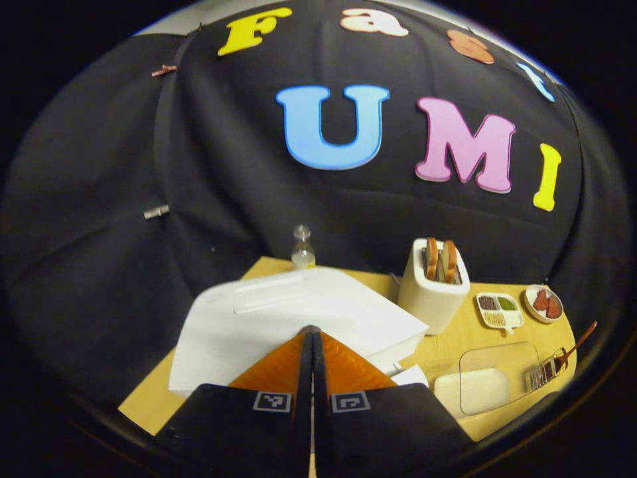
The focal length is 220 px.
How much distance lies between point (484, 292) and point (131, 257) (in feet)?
3.950

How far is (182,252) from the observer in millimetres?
745

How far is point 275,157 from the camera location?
582mm

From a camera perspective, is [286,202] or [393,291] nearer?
[393,291]

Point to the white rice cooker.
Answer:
(281, 319)

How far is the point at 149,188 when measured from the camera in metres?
0.592

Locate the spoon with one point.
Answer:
(573, 348)

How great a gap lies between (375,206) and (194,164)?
0.639 meters

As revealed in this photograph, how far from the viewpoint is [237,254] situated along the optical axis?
758 millimetres

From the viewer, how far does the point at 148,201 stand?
596mm

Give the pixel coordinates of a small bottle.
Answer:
(303, 249)

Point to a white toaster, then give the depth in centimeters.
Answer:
(434, 292), 33.3 centimeters

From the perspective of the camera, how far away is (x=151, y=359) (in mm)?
550

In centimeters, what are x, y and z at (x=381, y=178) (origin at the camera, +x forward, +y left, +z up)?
(55.4, -17.6, 19.3)

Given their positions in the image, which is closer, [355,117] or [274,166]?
[355,117]

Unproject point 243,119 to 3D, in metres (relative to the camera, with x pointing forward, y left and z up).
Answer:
(0.536, 0.231, 0.430)

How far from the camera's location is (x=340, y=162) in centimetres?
55.5

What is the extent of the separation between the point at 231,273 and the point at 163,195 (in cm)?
45.7

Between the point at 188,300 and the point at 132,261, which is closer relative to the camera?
the point at 132,261

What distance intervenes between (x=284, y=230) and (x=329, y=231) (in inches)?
5.72

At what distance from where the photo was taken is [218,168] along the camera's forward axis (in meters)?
0.618

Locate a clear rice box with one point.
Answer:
(480, 388)
